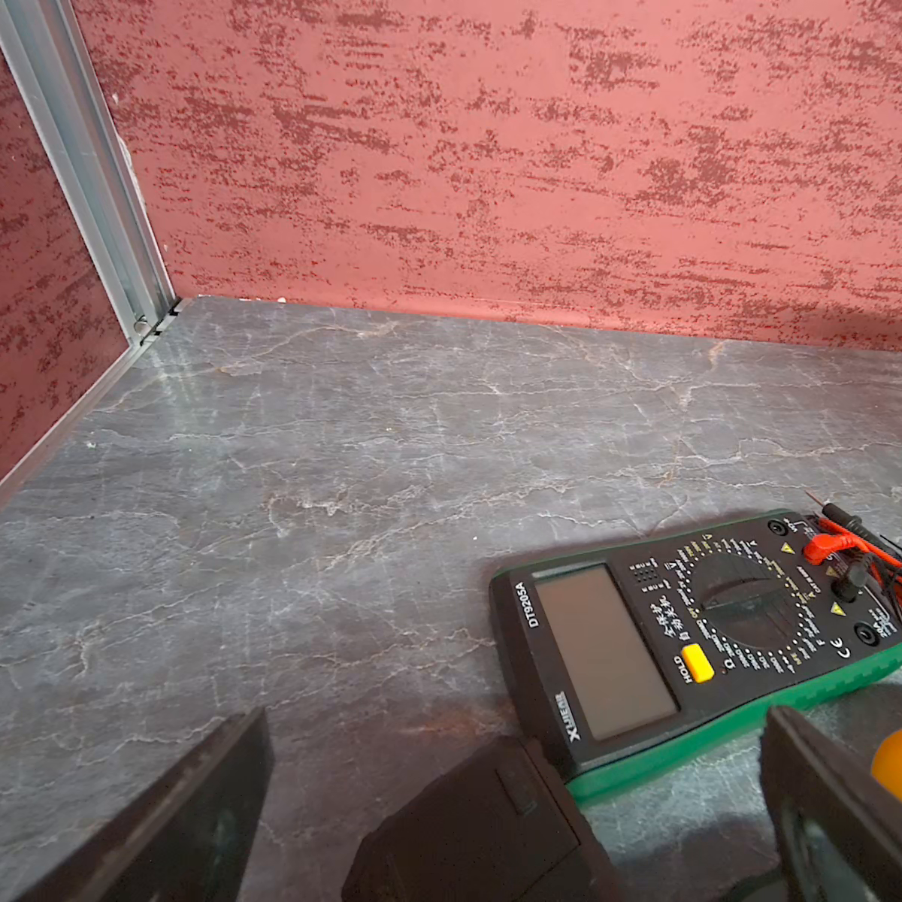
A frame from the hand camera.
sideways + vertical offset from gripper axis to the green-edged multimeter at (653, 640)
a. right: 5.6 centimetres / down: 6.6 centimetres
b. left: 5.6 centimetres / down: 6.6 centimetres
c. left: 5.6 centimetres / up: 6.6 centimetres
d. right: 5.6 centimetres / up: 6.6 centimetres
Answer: a
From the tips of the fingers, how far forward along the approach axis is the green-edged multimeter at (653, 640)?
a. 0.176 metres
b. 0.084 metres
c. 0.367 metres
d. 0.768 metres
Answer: b
